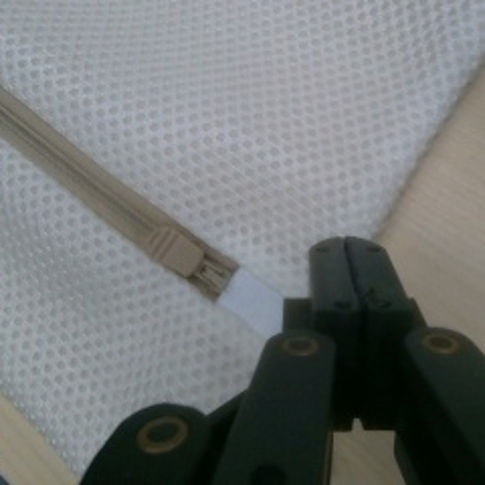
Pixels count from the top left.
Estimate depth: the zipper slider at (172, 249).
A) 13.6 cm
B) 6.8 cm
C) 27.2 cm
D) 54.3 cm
A
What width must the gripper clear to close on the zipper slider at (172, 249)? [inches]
0.4 in
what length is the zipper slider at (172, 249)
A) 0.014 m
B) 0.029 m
B
